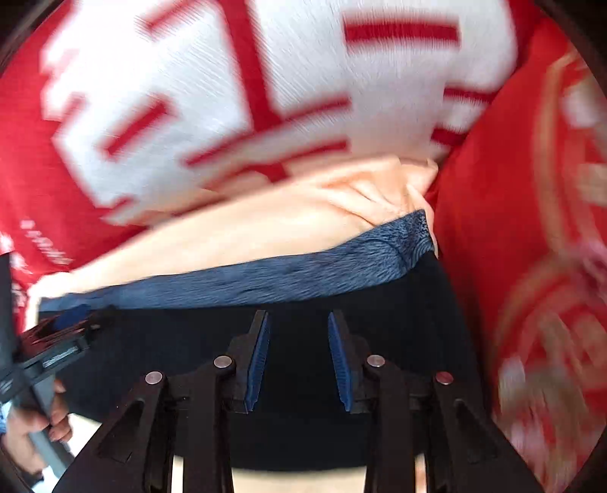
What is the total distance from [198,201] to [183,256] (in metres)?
0.055

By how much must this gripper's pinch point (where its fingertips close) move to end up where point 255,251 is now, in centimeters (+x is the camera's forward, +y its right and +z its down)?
(5.9, -3.6, -4.1)

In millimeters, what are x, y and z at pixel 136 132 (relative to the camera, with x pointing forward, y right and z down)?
(109, -107, -82)

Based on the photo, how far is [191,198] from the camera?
0.188 meters

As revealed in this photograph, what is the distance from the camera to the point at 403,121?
0.424 ft

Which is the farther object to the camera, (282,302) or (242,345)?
(282,302)

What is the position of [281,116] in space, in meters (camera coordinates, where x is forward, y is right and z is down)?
(0.124, -0.011, -0.086)

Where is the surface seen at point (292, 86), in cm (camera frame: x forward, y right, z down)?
(10.4, -0.4, -9.5)

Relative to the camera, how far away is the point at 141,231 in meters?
0.221

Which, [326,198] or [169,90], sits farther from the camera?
[326,198]

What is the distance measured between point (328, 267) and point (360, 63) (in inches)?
5.08

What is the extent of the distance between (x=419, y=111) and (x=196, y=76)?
14.0cm

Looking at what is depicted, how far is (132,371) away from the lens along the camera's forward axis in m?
0.146

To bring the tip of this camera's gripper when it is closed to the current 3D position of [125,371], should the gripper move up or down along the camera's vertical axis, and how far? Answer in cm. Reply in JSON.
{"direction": "down", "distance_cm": 6.4}

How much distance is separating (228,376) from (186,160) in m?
0.144

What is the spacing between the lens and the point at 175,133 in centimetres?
11.9

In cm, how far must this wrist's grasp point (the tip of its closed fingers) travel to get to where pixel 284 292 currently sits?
3.1

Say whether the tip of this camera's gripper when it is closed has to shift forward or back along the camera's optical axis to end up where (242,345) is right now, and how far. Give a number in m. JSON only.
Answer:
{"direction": "back", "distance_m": 0.040}

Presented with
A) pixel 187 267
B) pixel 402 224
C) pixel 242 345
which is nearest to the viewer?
pixel 242 345

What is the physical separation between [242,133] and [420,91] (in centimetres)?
11.8

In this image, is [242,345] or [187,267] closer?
[242,345]

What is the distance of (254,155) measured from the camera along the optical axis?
0.153 meters

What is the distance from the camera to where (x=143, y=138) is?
0.377 feet

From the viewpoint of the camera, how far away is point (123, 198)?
16.3 cm

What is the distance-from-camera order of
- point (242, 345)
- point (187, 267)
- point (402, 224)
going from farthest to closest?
point (187, 267) → point (402, 224) → point (242, 345)

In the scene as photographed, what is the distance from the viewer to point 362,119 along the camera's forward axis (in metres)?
0.130

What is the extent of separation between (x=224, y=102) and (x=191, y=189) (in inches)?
3.55
